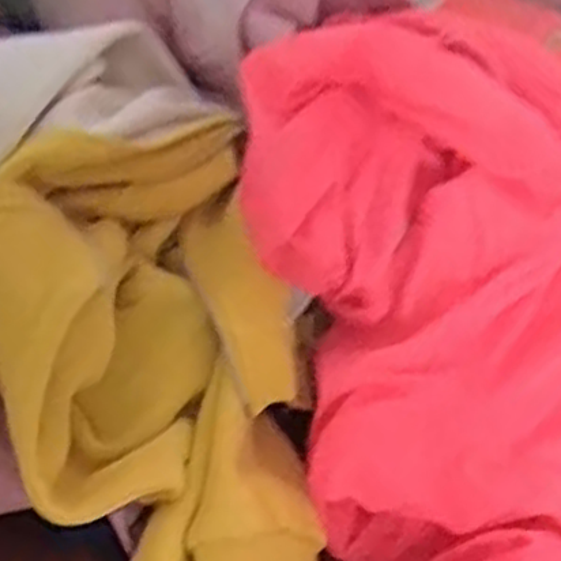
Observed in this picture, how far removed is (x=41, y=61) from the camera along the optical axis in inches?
23.90

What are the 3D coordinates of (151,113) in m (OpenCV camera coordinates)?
(-0.086, -0.111, 0.625)

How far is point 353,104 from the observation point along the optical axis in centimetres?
58.1

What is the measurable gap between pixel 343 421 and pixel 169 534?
122 mm

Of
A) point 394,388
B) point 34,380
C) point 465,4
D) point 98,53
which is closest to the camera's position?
point 34,380

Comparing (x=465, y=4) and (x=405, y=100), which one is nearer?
(x=405, y=100)

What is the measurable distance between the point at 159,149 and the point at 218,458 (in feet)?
0.681

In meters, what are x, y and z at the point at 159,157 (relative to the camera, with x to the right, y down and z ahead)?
(-0.080, -0.081, 0.619)

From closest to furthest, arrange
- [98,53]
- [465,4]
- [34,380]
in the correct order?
[34,380] → [98,53] → [465,4]

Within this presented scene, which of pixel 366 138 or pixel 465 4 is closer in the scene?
pixel 366 138

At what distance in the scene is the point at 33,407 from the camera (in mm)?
508

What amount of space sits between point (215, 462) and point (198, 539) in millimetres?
46

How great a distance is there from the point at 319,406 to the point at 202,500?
0.297 ft

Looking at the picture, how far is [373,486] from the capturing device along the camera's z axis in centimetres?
54.0

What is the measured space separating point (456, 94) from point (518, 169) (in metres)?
0.061

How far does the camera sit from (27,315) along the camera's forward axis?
50.7 centimetres

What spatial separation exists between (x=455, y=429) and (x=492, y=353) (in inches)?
2.14

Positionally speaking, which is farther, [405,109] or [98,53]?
[98,53]

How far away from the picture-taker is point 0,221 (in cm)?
51.0

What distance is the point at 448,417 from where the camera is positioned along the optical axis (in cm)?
55.7

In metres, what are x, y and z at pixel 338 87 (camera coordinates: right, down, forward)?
(0.035, -0.117, 0.579)

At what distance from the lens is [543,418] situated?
56.1cm

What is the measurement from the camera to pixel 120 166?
597mm
